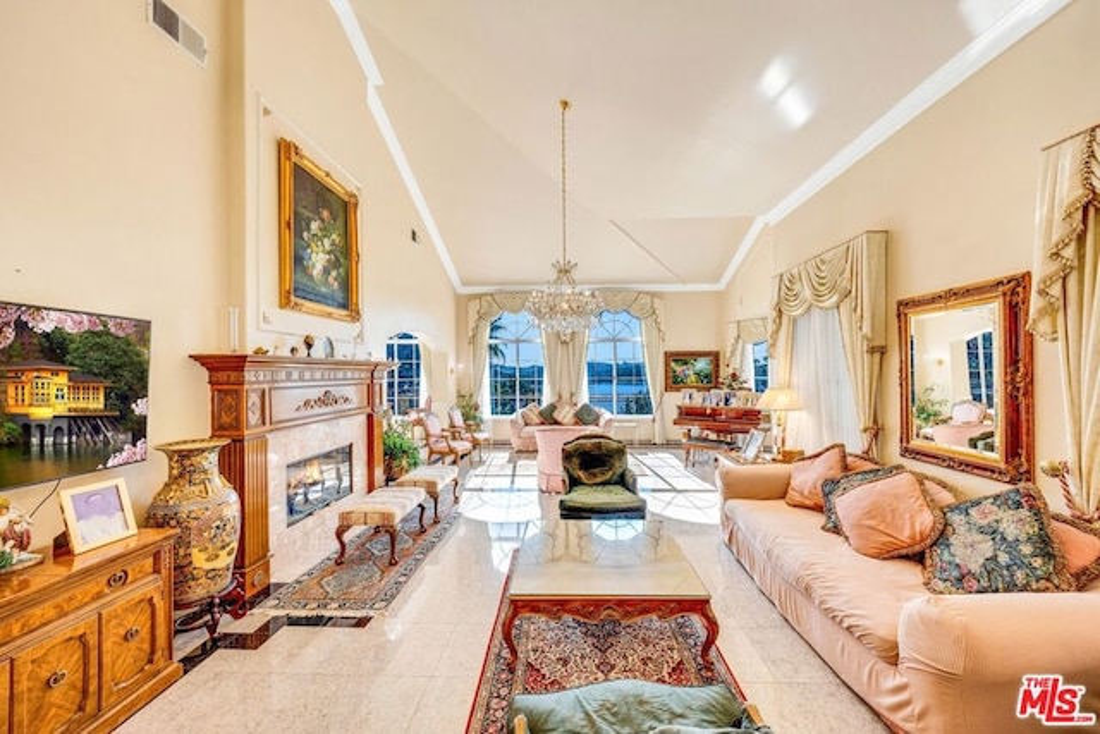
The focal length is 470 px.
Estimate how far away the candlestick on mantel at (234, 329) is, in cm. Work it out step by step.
Edge pixels: (233, 306), (233, 352)
Physical size ≈ 33.3 cm
Apparent size = 352 − 306 = 46 px
Distance from the camera = focal length × physical size / apparent size = 470 × 33.3 / 46 = 340.2 cm
